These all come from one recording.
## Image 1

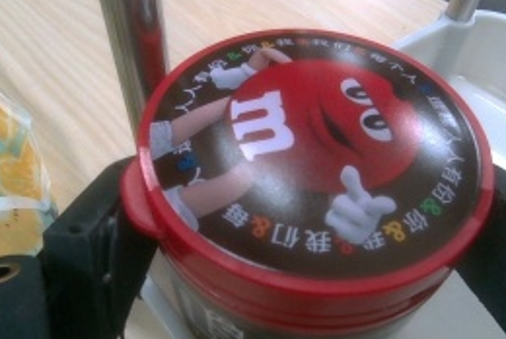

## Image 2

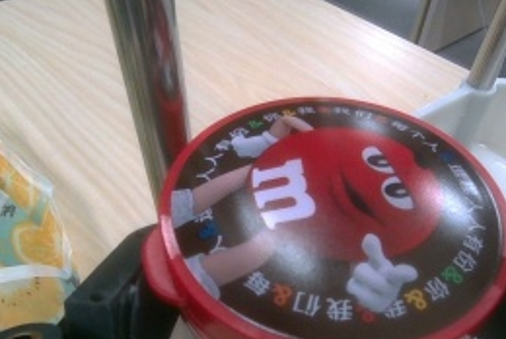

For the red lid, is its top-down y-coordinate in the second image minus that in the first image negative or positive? positive
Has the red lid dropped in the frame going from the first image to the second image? yes
